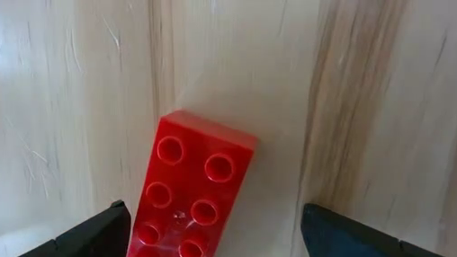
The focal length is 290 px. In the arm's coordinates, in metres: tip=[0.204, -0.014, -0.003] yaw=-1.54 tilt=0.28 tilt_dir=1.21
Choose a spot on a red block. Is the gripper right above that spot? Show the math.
Red block: at (201, 154)
Spot straight below the gripper: (218, 215)
Error right in the image ≈ -0.003 m
Error up in the image ≈ 0.026 m
Image right, in the arm's axes = (cos(yaw), sin(yaw)) = (cos(-1.54), sin(-1.54)) = (0.031, -1.000)
Image up, in the arm's axes = (-sin(yaw), cos(yaw)) = (1.000, 0.031)
Move = error right · image right + error up · image up = -0.003 · (0.031, -1.000) + 0.026 · (1.000, 0.031) = (0.026, 0.004) m
Target = tip + move = (0.204, -0.014) + (0.026, 0.004) = (0.230, -0.010) m
Distance to move = √(0.026² + 0.004²) = 0.026 m
Lined up (within 0.02 m)? 0.026 ≥ 0.02, so no
